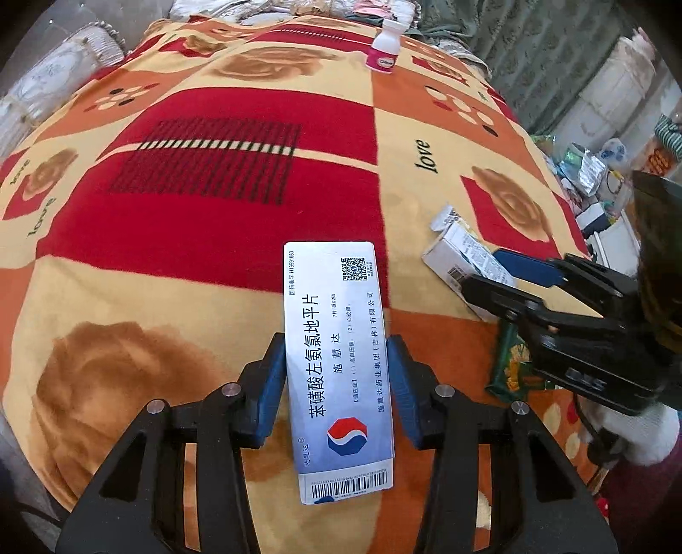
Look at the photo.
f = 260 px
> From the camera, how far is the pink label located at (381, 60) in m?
0.320
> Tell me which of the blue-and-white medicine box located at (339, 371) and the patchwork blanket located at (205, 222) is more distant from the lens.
patchwork blanket
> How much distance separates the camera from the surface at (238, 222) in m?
0.161
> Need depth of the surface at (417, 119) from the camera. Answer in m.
0.279
